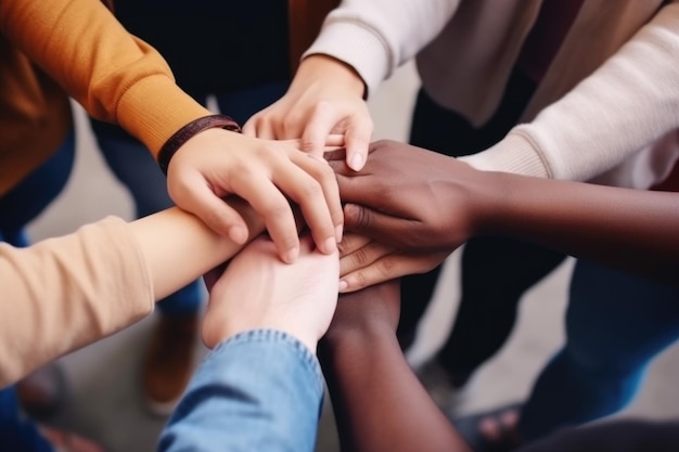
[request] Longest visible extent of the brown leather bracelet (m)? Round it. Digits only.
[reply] 0.07
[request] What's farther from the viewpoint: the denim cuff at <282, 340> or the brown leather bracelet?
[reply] brown leather bracelet
